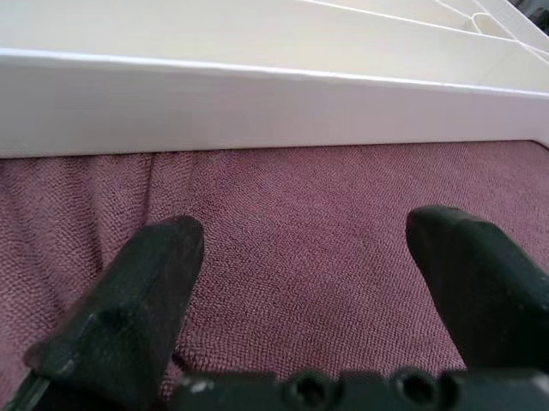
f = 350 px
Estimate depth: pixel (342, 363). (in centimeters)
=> That's 11.2cm.
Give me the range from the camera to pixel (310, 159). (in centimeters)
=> 17.0cm, roughly.
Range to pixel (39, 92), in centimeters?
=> Approximately 8.8cm.
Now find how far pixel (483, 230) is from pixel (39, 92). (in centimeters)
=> They're about 11.1cm apart.
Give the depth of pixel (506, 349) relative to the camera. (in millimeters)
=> 64mm from the camera.
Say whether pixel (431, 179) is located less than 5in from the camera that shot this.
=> No.
